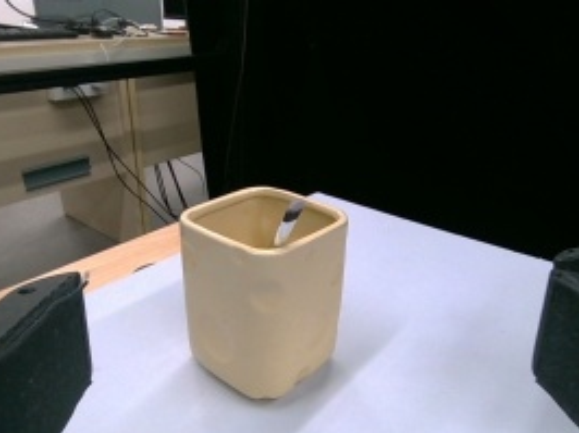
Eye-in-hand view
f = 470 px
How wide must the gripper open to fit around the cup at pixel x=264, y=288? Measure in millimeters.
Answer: 95 mm
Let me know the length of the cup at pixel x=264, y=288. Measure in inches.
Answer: 5.4 in
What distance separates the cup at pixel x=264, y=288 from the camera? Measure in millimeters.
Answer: 250 mm
